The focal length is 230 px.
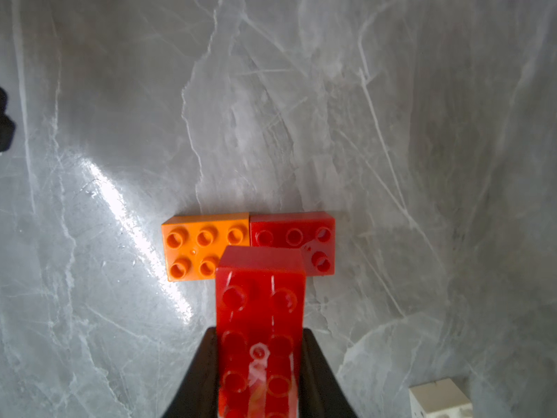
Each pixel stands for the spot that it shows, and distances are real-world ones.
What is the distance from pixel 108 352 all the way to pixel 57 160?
122mm

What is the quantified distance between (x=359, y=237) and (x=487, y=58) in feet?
0.402

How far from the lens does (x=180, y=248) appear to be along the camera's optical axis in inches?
4.99

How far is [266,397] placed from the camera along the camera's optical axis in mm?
87

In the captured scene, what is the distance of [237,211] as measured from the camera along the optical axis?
0.146 metres

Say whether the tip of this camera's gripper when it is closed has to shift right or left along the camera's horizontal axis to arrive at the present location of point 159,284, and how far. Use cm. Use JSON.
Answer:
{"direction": "left", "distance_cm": 7.2}

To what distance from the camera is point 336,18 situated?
5.25 inches

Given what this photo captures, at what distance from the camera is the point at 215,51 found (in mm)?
129

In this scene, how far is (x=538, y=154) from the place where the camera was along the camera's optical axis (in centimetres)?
16.2

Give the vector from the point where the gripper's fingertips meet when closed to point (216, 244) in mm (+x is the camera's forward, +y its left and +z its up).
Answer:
(33, 28, 32)

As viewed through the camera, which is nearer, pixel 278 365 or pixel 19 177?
pixel 278 365

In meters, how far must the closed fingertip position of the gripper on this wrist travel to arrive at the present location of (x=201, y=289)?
0.073

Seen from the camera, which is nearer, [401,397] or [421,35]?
[421,35]

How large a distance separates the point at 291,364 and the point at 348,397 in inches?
5.26

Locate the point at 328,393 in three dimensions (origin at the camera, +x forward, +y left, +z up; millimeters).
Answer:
(65, -13, -47)

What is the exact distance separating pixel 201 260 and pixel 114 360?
0.340 feet

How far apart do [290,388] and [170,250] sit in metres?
0.086

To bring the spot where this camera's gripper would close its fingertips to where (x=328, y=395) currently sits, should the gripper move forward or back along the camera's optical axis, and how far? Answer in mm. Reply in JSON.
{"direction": "back", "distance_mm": 31}

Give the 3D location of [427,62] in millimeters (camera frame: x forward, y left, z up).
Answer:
(144, -86, 80)

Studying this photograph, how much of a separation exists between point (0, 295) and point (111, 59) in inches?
6.16

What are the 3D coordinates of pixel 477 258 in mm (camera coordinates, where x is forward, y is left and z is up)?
(171, -135, -31)

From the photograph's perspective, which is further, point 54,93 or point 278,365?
point 54,93

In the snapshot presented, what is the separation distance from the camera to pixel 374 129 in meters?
0.147

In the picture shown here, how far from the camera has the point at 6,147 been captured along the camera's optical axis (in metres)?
0.082

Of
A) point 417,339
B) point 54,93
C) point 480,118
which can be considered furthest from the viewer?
point 417,339

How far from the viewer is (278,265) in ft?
0.275

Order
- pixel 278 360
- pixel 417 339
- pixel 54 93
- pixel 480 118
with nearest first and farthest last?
pixel 278 360
pixel 54 93
pixel 480 118
pixel 417 339
